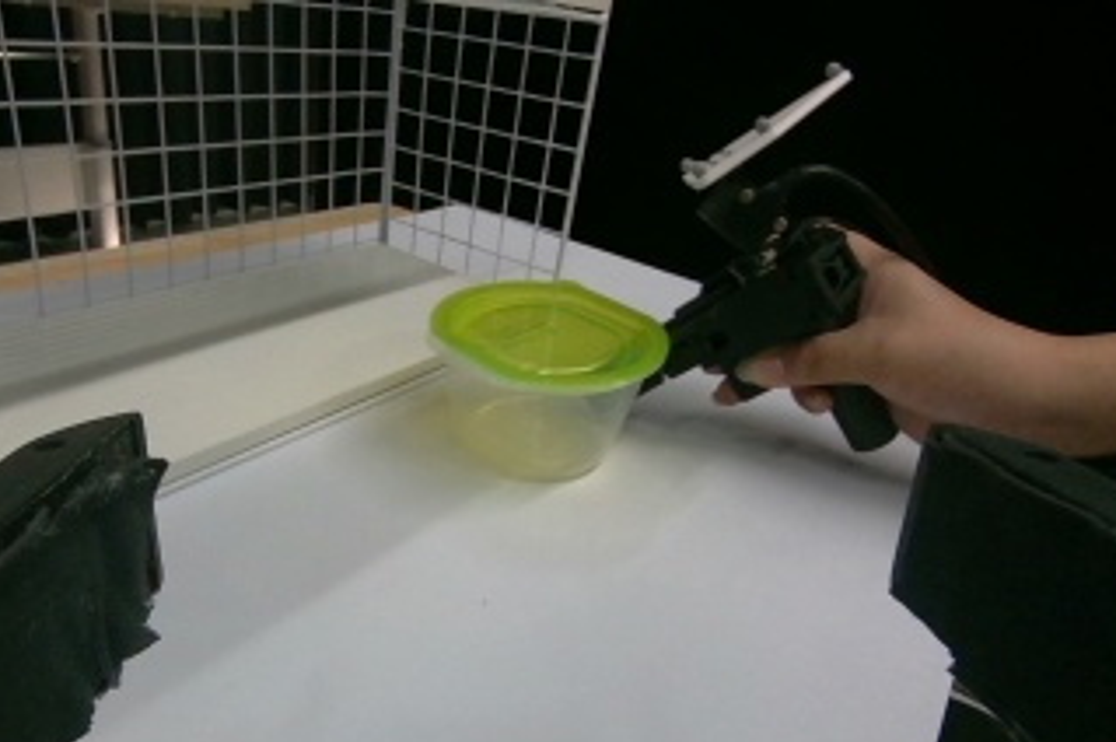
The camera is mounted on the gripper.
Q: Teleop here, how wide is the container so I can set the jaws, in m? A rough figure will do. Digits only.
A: 0.10
